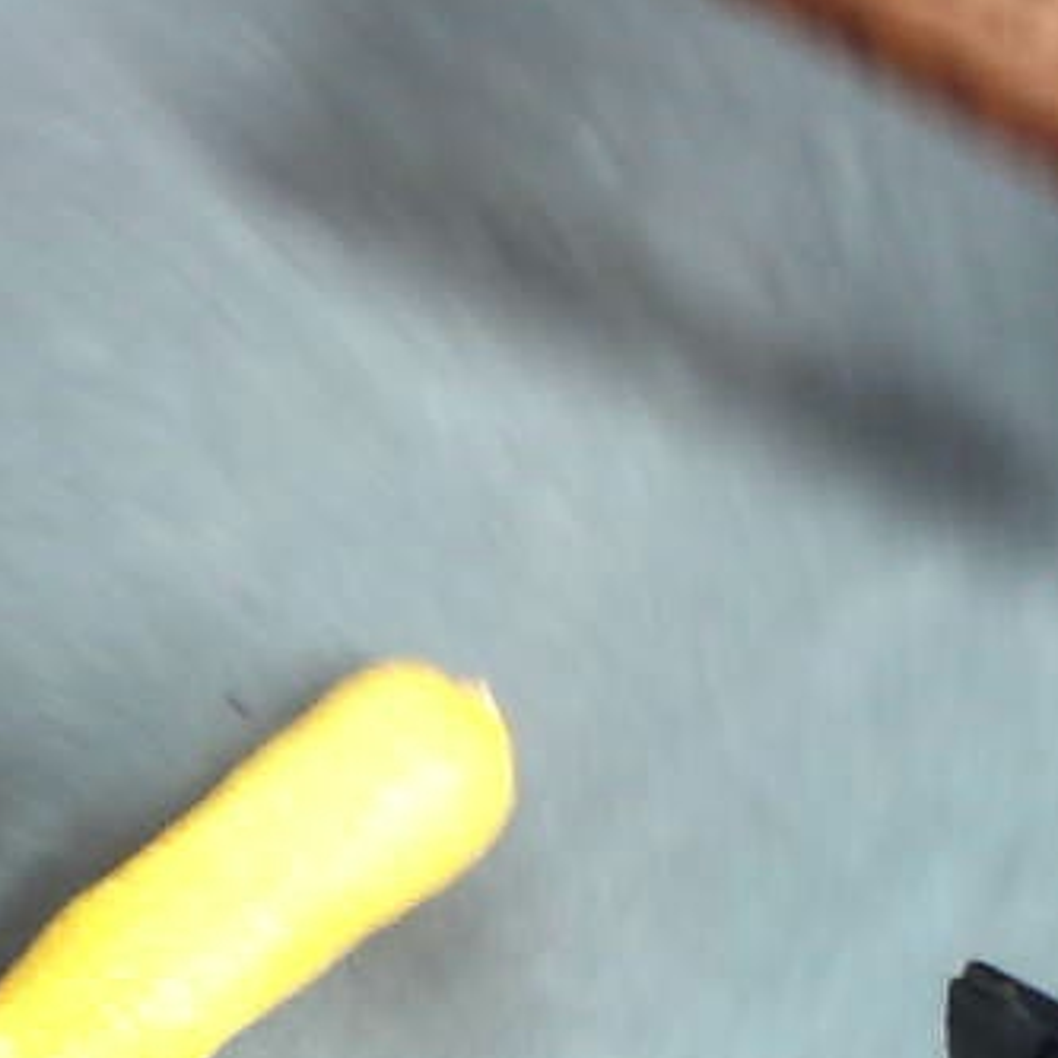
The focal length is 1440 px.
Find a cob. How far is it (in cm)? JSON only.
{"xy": [239, 903], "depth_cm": 27.3}
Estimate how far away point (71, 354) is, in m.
0.36
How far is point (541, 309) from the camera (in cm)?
38.5
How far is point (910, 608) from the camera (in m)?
0.36
